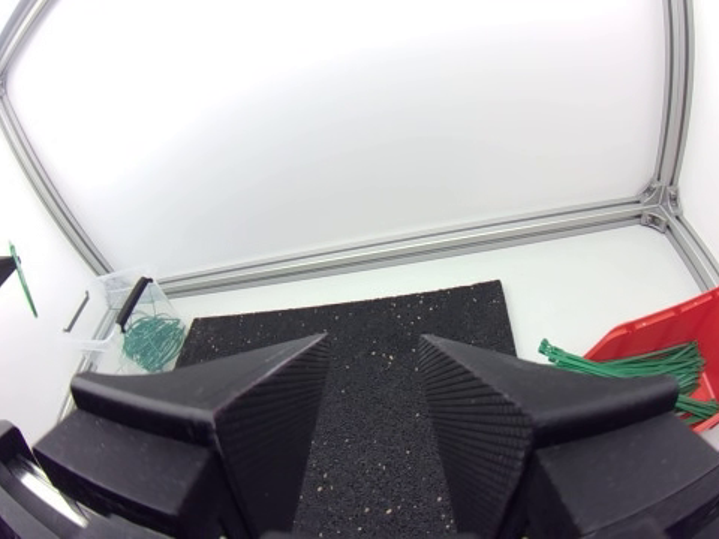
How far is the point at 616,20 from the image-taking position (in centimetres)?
28.0

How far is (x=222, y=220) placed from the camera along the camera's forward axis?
2.086ft

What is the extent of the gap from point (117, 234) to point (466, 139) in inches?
31.95

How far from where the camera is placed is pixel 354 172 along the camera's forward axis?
0.535 m

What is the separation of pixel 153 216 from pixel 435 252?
0.594 meters

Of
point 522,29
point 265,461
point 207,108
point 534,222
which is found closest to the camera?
point 265,461

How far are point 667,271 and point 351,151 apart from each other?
566mm

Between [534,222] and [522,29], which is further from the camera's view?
[534,222]

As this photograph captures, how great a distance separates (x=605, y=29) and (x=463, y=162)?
12.82 inches

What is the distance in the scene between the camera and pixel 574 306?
16.87 inches

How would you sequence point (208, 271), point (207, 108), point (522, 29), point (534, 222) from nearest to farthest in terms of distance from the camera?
point (522, 29) → point (207, 108) → point (534, 222) → point (208, 271)

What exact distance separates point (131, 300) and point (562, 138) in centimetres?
75.7

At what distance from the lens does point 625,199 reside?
48.2cm

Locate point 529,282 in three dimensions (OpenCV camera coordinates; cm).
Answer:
(26.6, 2.2, 48.9)

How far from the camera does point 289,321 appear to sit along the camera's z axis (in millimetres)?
576

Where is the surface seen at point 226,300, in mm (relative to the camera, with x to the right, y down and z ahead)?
(-284, 68, 691)

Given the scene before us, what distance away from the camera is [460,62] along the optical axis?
1.272ft

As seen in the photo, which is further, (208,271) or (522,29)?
(208,271)

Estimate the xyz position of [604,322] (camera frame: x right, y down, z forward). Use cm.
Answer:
(34.7, 8.1, 39.0)

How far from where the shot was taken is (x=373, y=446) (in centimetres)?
38.1

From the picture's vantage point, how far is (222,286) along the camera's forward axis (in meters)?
0.713

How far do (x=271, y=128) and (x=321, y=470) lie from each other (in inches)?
19.52

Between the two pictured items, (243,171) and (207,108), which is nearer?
(207,108)
